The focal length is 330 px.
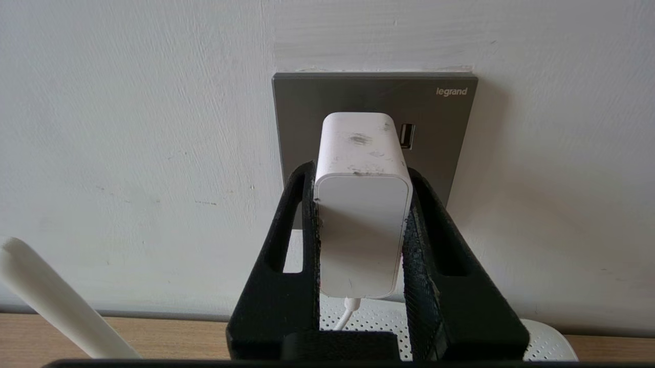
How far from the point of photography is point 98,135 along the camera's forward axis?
0.166 m

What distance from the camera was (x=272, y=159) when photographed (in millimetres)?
168

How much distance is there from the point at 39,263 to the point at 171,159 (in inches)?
3.75

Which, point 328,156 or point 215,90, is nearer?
point 328,156

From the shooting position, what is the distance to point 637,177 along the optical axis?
0.164 metres

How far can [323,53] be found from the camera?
0.136m

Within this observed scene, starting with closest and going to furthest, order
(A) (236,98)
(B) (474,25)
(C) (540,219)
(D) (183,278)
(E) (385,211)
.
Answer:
(E) (385,211) < (B) (474,25) < (A) (236,98) < (C) (540,219) < (D) (183,278)

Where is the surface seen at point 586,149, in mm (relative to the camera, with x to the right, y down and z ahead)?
(123, -19, 156)

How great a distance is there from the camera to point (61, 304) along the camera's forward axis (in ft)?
0.301

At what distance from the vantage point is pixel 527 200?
0.175 meters

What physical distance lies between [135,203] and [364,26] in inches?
6.22

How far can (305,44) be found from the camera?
134 millimetres

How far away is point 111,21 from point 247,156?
0.256ft

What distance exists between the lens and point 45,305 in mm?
90

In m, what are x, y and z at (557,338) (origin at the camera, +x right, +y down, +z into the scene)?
(0.143, 0.093, 0.205)

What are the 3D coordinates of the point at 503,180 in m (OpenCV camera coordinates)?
(0.089, -0.005, 0.168)

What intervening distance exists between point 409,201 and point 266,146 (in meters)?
0.085

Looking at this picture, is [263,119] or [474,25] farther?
[263,119]

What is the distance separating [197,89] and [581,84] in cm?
16.6

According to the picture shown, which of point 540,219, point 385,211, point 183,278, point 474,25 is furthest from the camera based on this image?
point 183,278

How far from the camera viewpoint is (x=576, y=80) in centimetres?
13.7

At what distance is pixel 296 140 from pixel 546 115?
4.44 inches

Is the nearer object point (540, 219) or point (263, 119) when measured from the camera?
point (263, 119)
